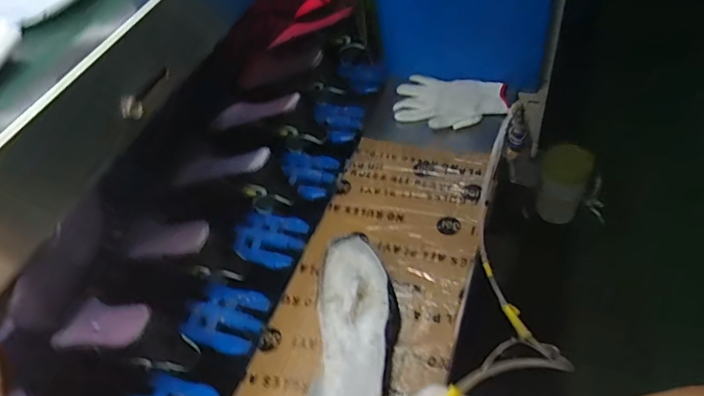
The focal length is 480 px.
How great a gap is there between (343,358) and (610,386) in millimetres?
742

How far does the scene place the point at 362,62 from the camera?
3.328 feet

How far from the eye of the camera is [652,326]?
0.968 m

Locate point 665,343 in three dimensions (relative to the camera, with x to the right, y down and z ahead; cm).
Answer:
(63.5, 29.5, 97.4)

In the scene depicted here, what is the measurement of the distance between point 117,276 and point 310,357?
38.2cm

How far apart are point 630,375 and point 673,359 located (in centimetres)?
8.7

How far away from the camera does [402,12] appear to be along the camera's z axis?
2.988ft

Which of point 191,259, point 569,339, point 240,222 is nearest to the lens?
point 191,259

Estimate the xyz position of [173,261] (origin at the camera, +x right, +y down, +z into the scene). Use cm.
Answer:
(-24.9, 8.9, 67.3)

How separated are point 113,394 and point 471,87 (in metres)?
0.725

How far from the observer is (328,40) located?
1.037 meters

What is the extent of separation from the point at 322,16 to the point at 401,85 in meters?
0.256

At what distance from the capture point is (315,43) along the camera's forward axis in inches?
41.79

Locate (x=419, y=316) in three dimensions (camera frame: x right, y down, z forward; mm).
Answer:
(84, 149, 602)

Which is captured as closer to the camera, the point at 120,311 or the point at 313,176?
the point at 120,311

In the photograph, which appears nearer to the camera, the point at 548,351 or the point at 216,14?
the point at 548,351

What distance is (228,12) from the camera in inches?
41.56

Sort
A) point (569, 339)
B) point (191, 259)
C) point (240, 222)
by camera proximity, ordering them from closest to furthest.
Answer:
point (191, 259) < point (240, 222) < point (569, 339)

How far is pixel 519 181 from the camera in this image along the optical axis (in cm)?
79.2

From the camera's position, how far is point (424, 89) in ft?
2.844

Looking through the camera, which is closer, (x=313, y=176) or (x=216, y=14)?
(x=313, y=176)

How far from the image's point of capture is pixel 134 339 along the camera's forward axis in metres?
0.568

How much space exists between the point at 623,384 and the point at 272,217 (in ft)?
2.646
